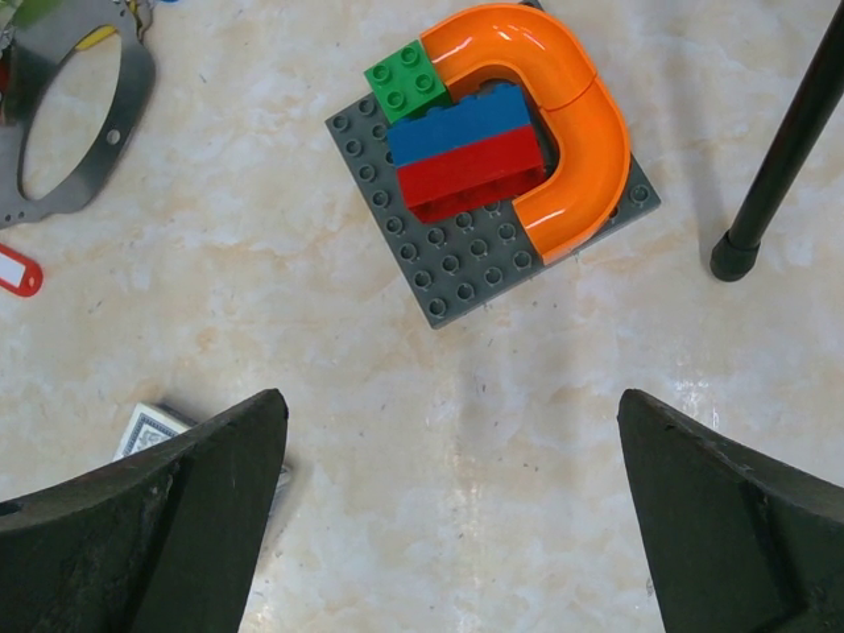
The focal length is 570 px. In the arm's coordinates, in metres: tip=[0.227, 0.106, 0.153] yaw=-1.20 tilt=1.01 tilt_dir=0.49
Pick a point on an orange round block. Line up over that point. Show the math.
Orange round block: pixel (500, 40)
Spot straight below the gripper: (508, 397)
Offset right in the picture: about 0.001 m
Offset up in the picture: about 0.168 m
Picture right, in the arm's axes = (cos(yaw), sin(yaw)) = (cos(-1.20), sin(-1.20)) = (0.362, -0.932)
Picture up, in the arm's axes = (-sin(yaw), cos(yaw)) = (0.932, 0.362)
Move = offset right * picture right + offset up * picture up = 0.001 * (0.362, -0.932) + 0.168 * (0.932, 0.362) = (0.157, 0.060) m
Goal = tip + move = (0.227, 0.106) + (0.157, 0.060) = (0.384, 0.166) m
Length of the move = sqrt(0.157^2 + 0.060^2) = 0.168 m
Lined up already (within 0.02 m)? 0.168 >= 0.02, so no
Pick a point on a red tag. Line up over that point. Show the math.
Red tag: pixel (13, 271)
Spot straight below the gripper: (508, 397)
Offset right in the picture: about -0.298 m
Offset up in the picture: about 0.073 m
Picture right, in the arm's axes = (cos(yaw), sin(yaw)) = (cos(-1.20), sin(-1.20)) = (0.362, -0.932)
Picture up, in the arm's axes = (-sin(yaw), cos(yaw)) = (0.932, 0.362)
Move = offset right * picture right + offset up * picture up = -0.298 * (0.362, -0.932) + 0.073 * (0.932, 0.362) = (-0.040, 0.304) m
Goal = tip + move = (0.227, 0.106) + (-0.040, 0.304) = (0.187, 0.410) m
Length of the move = sqrt((-0.040)^2 + 0.304^2) = 0.307 m
Lined up already (within 0.02 m)? 0.307 >= 0.02, so no
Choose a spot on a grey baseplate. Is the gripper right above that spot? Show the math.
Grey baseplate: pixel (464, 256)
Spot straight below the gripper: (508, 397)
Offset right in the picture: about -0.020 m
Offset up in the picture: about 0.069 m
Picture right, in the arm's axes = (cos(yaw), sin(yaw)) = (cos(-1.20), sin(-1.20)) = (0.362, -0.932)
Picture up, in the arm's axes = (-sin(yaw), cos(yaw)) = (0.932, 0.362)
Move = offset right * picture right + offset up * picture up = -0.020 * (0.362, -0.932) + 0.069 * (0.932, 0.362) = (0.057, 0.044) m
Goal = tip + move = (0.227, 0.106) + (0.057, 0.044) = (0.284, 0.150) m
Length of the move = sqrt(0.057^2 + 0.044^2) = 0.072 m
Lined up (within 0.02 m)? 0.072 >= 0.02, so no
